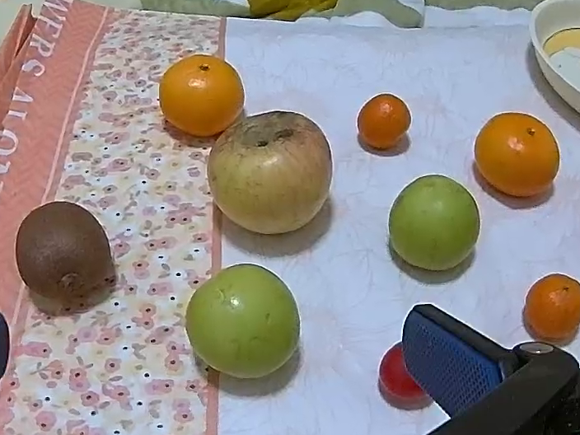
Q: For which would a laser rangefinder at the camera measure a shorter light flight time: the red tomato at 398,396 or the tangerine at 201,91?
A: the red tomato
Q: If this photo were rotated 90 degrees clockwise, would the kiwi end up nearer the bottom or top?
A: top
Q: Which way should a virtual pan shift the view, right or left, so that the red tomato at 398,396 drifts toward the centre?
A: right
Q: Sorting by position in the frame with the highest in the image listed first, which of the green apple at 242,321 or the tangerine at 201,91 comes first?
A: the tangerine
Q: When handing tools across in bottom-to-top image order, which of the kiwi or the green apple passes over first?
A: the green apple
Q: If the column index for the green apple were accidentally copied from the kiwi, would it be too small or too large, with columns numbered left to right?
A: too small
